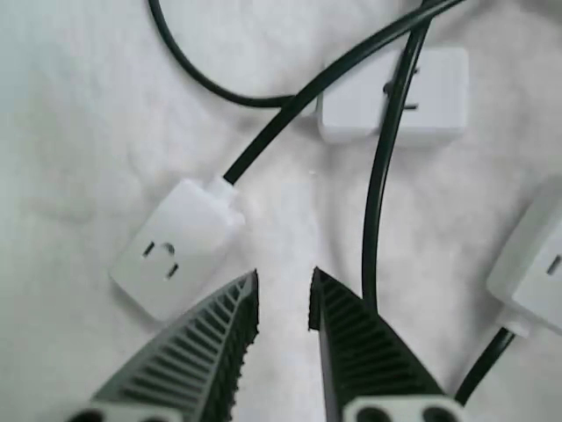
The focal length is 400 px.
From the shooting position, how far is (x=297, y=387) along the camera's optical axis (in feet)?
0.476

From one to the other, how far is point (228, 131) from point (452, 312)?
0.100 m

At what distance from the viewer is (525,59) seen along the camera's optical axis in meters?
0.130

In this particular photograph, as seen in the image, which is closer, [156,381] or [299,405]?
[156,381]

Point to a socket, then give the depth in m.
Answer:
(171,251), 0.132 m

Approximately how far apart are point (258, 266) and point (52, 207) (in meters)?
0.082

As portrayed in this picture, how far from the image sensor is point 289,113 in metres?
0.123

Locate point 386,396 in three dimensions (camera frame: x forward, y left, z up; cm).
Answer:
(7.8, -2.2, -3.7)

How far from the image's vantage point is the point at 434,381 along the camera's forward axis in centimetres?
8.3

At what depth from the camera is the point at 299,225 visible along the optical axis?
14.2 cm

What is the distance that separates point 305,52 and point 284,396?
0.122 meters

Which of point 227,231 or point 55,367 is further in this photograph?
point 55,367

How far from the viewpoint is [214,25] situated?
5.56 inches

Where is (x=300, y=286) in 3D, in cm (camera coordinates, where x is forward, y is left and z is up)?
(14.3, -1.0, -2.9)

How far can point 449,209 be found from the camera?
13.6 cm

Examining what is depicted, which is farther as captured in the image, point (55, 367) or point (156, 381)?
point (55, 367)

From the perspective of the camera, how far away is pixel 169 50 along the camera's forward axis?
14.4 centimetres

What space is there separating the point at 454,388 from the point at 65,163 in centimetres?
16.2
